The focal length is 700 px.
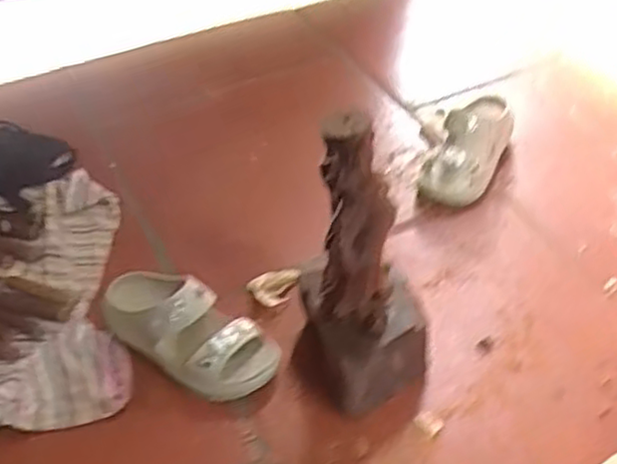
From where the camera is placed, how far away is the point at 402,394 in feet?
2.704

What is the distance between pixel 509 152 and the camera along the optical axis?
116.9cm

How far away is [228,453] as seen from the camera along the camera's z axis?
80.6 centimetres

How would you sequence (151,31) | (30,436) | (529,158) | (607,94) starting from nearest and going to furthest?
(30,436)
(529,158)
(607,94)
(151,31)

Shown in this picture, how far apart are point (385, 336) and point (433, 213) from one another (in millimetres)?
354

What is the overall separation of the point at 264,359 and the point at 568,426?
1.199 feet

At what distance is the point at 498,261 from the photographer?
39.31 inches

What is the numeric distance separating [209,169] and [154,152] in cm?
11.0

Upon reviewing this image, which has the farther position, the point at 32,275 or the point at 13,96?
the point at 13,96

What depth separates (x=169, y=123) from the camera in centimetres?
141.9

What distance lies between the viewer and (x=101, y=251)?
104.9 cm

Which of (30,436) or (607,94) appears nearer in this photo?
(30,436)

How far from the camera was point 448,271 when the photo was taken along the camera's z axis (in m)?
1.001

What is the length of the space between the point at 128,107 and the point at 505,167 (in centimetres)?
72.2

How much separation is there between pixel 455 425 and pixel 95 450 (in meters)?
0.421

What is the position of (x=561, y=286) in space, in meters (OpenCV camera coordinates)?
(0.356, 0.077, 0.964)

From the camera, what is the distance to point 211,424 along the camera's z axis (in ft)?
2.749

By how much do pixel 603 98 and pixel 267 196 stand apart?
0.691 metres

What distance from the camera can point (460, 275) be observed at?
993mm

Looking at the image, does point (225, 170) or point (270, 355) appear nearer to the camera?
point (270, 355)

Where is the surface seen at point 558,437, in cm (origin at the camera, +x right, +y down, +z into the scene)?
(28.4, 23.3, 77.3)

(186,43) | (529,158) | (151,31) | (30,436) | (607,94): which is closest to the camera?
(30,436)

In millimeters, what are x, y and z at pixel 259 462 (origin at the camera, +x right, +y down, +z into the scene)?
(-55, 261, 792)
